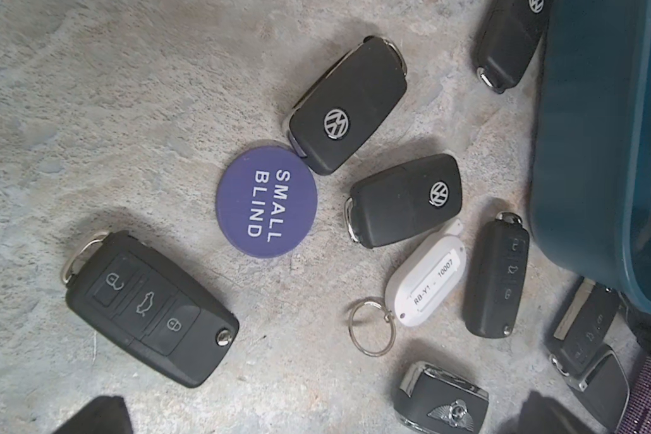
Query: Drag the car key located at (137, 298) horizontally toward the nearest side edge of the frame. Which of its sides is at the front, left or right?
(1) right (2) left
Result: (2)
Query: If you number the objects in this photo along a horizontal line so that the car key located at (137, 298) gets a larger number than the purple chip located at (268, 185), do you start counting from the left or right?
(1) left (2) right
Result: (2)
